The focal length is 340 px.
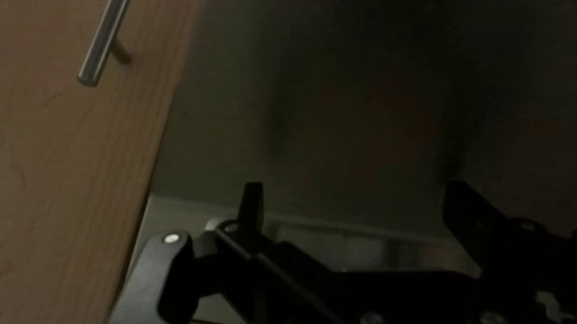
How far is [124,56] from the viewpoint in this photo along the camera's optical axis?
0.837 feet

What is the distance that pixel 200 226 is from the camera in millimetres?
212

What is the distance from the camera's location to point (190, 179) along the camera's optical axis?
0.20 m

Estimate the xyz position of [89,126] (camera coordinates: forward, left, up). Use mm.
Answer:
(243, 141, 25)

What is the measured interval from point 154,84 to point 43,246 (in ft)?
0.42

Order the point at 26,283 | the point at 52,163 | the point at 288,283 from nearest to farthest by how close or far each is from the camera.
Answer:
the point at 288,283 → the point at 26,283 → the point at 52,163

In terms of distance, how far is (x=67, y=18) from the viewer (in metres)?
0.27

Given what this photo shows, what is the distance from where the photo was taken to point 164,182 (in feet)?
0.68

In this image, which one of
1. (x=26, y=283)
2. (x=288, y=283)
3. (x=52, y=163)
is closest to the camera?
(x=288, y=283)

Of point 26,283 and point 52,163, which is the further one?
point 52,163

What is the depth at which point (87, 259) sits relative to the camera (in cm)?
21.2

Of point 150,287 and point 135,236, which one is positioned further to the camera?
point 135,236

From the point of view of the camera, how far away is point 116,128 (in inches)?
9.53

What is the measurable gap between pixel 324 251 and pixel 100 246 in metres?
0.14

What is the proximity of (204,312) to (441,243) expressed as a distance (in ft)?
0.49

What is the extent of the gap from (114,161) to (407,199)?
0.631 feet

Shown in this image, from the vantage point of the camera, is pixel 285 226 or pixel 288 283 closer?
pixel 288 283

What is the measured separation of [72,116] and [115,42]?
0.06 m

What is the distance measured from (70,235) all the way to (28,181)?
0.05m

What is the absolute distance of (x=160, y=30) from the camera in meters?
0.27

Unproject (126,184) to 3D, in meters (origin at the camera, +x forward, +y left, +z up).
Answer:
(0.228, 0.109, -0.015)

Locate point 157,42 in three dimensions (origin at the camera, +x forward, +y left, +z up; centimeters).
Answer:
(26.4, 10.2, 9.3)

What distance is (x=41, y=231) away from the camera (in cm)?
21.8
